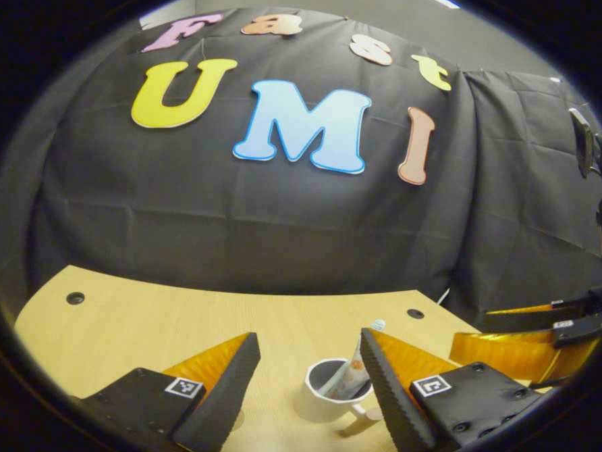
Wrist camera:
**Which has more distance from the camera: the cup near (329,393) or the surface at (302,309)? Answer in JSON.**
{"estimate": "surface at (302,309)"}

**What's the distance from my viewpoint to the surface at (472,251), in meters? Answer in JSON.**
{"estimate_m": 0.730}

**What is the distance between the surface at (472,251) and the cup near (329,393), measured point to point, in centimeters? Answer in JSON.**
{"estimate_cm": 90.5}

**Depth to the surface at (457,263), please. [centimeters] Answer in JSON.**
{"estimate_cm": 80.9}

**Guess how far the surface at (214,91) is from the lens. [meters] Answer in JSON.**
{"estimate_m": 0.530}

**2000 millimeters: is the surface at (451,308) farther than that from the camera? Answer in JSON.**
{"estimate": false}

